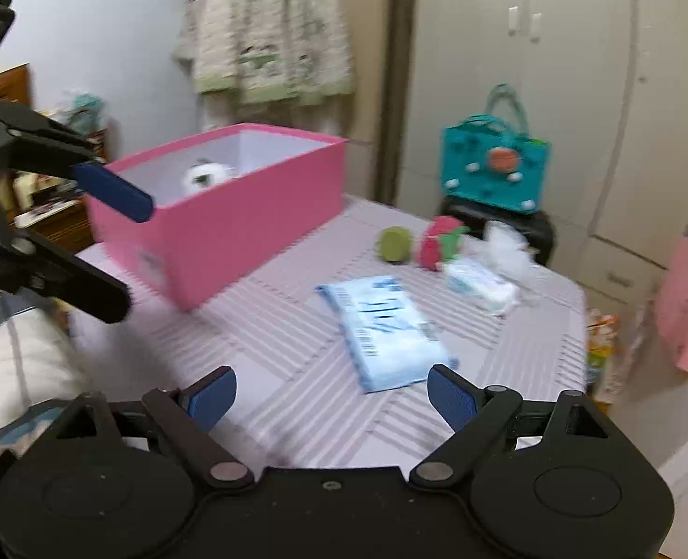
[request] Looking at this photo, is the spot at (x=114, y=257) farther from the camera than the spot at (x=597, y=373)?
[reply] no
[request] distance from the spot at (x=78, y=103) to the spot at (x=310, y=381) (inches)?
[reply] 52.8 inches
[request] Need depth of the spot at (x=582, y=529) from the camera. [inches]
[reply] 1.3 inches
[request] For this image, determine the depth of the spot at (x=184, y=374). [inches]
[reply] 9.8 inches
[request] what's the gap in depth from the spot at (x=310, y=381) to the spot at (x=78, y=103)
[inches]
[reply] 24.3 inches
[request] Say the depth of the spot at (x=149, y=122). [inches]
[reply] 49.6 inches
